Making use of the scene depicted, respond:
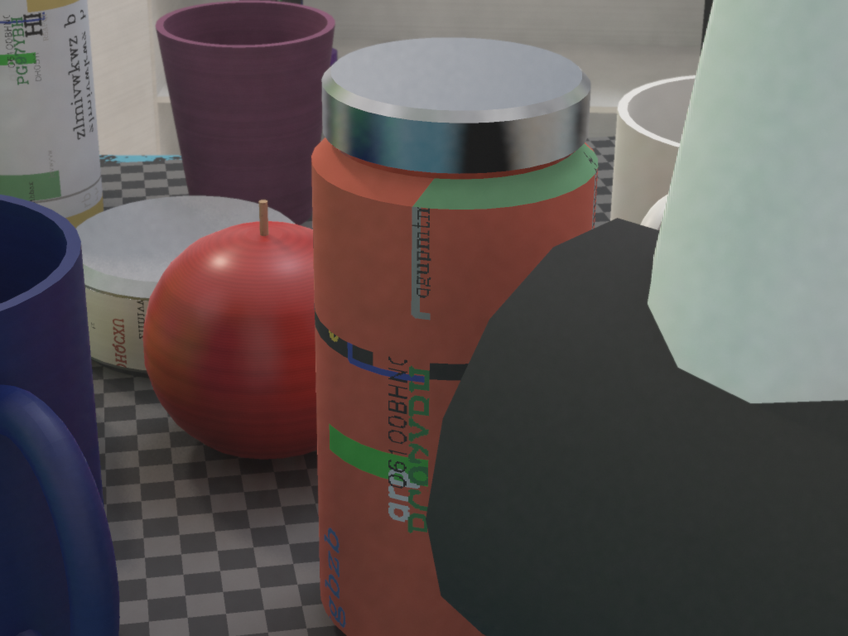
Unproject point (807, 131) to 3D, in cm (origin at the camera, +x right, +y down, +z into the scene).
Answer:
(5.6, -2.7, 23.7)

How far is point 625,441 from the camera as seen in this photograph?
9.95 inches

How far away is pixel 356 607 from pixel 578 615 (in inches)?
5.44

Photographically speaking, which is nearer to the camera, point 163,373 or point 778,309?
point 778,309

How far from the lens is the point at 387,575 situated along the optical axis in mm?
380

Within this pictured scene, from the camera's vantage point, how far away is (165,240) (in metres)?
0.548

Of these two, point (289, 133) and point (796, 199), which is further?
point (289, 133)

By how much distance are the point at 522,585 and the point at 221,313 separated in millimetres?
200

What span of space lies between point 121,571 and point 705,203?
235mm

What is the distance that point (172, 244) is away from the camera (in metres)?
0.545

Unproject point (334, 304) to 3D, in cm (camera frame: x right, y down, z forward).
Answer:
(-2.0, -0.3, 36.2)

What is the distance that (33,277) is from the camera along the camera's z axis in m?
0.384

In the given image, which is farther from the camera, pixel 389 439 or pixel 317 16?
pixel 317 16

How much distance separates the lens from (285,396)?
17.74 inches

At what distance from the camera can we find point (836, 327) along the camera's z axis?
239 millimetres

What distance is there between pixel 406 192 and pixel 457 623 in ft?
0.353

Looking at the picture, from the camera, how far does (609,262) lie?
0.276 m
